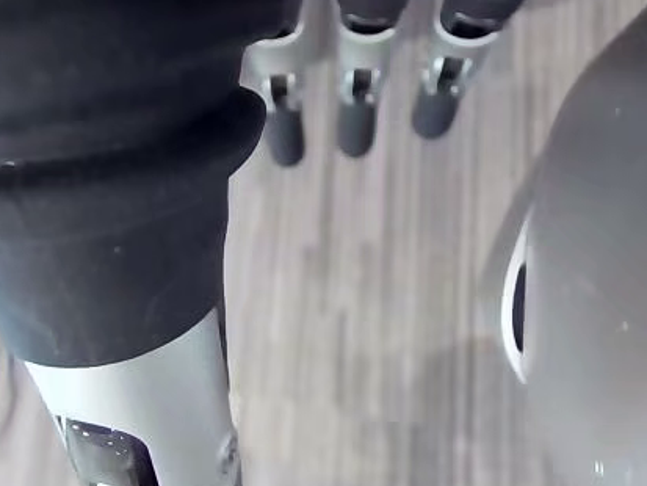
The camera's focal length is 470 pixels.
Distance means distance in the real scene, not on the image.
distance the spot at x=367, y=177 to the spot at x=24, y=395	78.7 cm
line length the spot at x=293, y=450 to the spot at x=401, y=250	29.5 cm
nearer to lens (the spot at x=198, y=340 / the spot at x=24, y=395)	the spot at x=198, y=340
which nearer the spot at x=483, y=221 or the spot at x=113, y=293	the spot at x=113, y=293
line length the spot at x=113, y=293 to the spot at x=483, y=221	56.5 cm
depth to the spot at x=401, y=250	62.8 cm
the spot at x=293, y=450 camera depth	63.1 cm
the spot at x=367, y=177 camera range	67.5 cm
